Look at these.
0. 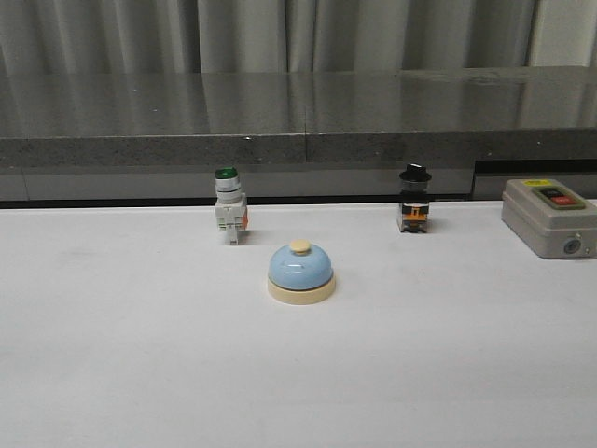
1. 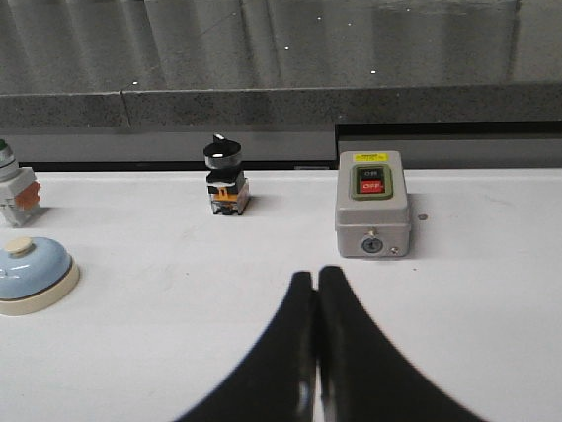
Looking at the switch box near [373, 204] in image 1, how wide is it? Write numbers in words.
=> Six centimetres.
